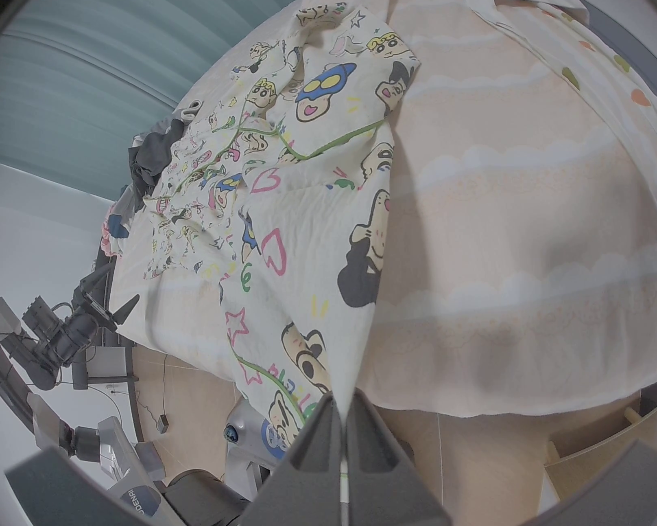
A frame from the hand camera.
Estimate depth: pixel [379, 320]. Roughly is fine. Answer: 12 cm
For pixel [280, 178] and pixel [321, 384], which is farther from the camera? Answer: pixel [280, 178]
Which is nearest the camera out of pixel [396, 214] and pixel [492, 373]? Answer: pixel [492, 373]
Camera distance of pixel [433, 322]? Roughly is fine. Answer: 11 cm
Please tell me the depth of pixel [149, 355] as seen from the camera. Roughly is fine. Answer: 142 cm
